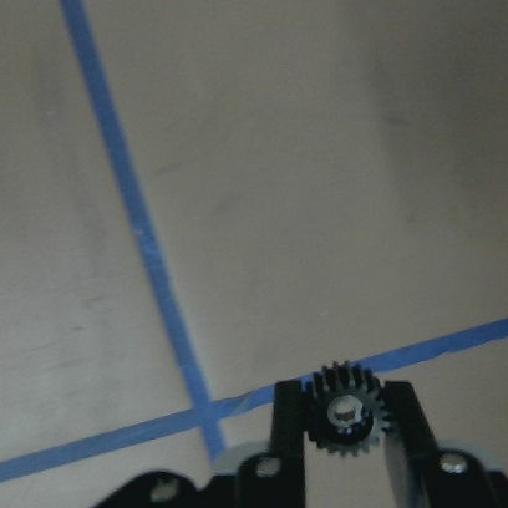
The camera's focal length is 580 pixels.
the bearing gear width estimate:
1.8 cm
